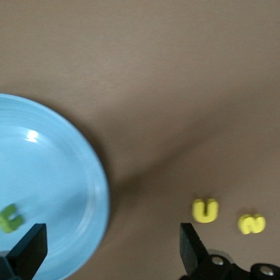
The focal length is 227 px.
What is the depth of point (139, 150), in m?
0.231
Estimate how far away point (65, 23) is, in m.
0.208
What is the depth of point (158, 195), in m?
0.240
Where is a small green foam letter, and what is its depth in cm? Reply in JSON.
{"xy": [9, 218], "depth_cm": 22.5}
